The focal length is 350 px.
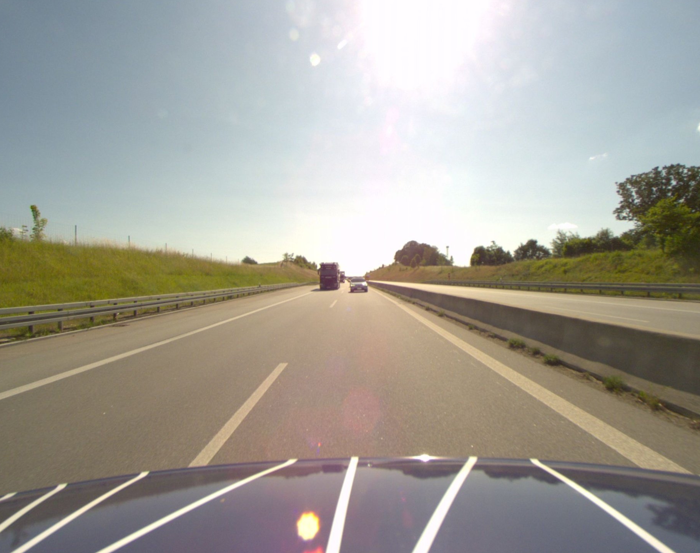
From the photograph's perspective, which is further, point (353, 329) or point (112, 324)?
point (112, 324)

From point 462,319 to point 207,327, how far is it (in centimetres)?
907

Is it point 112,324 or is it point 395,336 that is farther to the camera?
point 112,324

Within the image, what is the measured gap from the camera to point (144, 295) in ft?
59.1

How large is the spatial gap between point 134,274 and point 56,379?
702 inches

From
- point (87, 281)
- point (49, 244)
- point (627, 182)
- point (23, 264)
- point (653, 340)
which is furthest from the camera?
point (627, 182)

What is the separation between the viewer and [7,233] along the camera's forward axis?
16.1m

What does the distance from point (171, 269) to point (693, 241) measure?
3810cm

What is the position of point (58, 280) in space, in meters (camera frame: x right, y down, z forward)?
(-13.07, 0.19, 15.86)

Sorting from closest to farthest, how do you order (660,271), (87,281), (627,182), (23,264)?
(23,264), (87,281), (660,271), (627,182)

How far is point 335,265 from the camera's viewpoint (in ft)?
155

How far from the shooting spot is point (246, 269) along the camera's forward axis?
1986 inches

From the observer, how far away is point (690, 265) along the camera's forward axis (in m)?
21.8

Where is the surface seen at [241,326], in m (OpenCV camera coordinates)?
(-3.95, 1.82, 12.75)

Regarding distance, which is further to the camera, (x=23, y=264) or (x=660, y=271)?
(x=660, y=271)

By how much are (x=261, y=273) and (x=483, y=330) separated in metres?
51.3

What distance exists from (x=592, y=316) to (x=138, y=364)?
15.9m

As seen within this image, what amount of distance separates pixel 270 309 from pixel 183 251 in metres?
18.8

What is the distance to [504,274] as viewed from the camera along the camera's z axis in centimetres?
4858

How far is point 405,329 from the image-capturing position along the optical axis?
36.6 feet

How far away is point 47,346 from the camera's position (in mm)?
9881

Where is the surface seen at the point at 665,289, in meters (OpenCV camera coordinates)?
(18.19, 0.74, 19.87)

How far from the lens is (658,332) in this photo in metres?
10.1
